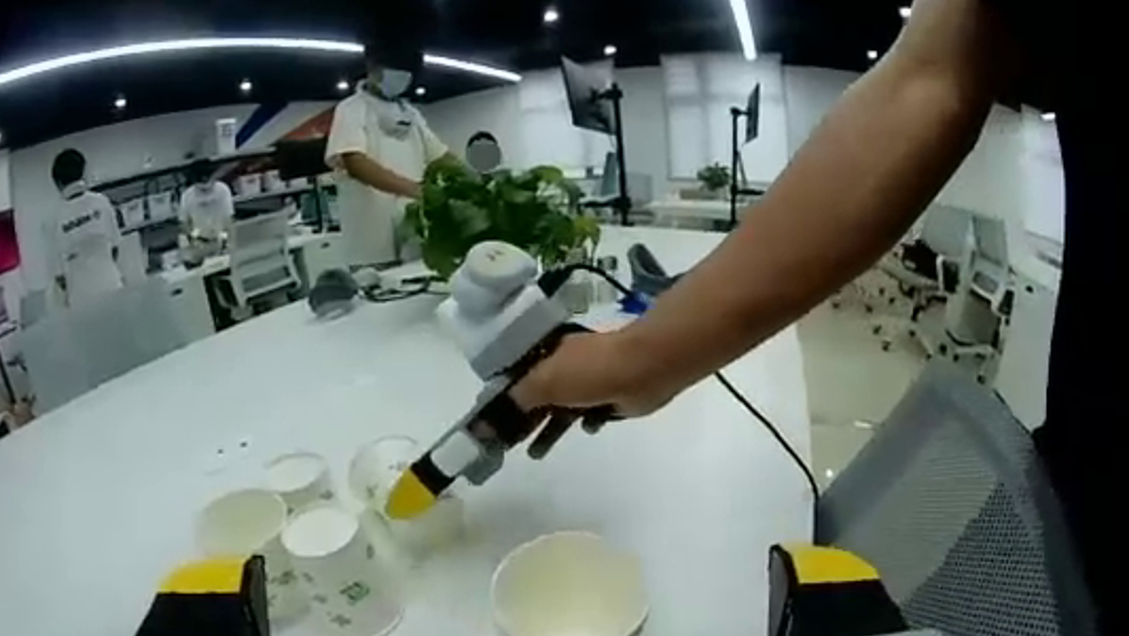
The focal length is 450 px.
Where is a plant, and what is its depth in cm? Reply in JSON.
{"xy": [530, 208], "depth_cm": 78.8}
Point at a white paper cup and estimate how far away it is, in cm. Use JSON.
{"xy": [572, 607], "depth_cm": 19.6}
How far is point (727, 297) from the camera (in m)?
0.227
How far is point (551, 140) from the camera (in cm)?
566.2
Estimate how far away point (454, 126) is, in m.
6.329
